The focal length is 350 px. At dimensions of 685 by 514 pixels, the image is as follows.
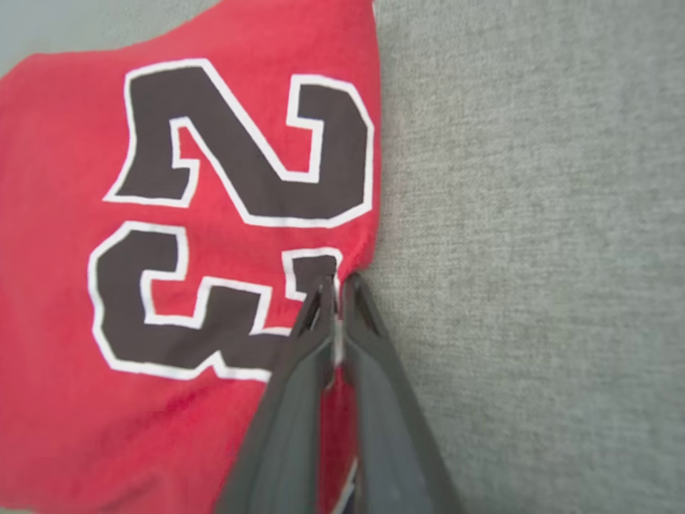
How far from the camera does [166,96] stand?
0.12 m

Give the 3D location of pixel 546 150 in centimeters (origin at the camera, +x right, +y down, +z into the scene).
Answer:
(5.2, -2.7, 9.1)

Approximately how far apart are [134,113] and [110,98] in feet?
0.06

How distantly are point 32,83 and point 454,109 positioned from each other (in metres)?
0.17

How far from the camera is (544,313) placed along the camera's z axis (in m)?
0.08

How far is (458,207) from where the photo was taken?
0.09 m

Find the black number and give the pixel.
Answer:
(287, 199)

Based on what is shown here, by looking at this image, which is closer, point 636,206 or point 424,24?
point 636,206

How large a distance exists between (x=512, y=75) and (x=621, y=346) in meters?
0.07

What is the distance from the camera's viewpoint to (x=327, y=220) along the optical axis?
9.7 cm

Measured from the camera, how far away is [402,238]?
96 mm

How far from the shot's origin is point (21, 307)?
0.12 m

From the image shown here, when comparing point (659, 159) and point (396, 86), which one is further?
point (396, 86)

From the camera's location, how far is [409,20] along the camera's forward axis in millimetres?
120

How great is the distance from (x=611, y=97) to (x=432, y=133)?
0.04 m

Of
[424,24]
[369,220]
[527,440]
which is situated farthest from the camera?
[424,24]

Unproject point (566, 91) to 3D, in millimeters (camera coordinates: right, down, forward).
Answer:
(59, -44, 94)

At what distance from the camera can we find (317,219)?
98 millimetres
